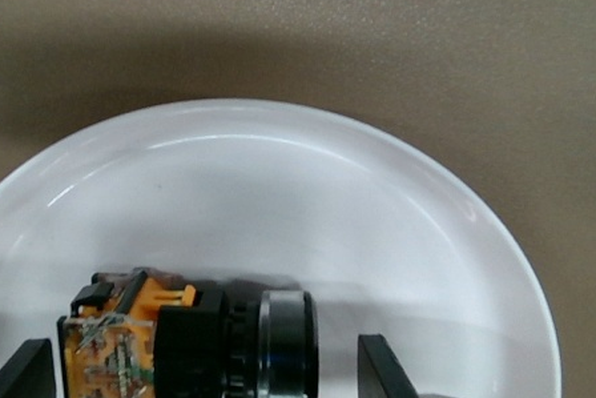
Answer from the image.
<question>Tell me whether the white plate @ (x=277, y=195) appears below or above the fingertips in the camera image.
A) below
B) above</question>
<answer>B</answer>
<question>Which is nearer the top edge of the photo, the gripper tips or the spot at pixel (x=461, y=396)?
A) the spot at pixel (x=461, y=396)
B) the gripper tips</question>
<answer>B</answer>
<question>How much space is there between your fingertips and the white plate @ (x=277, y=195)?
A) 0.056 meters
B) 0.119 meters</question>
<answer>A</answer>
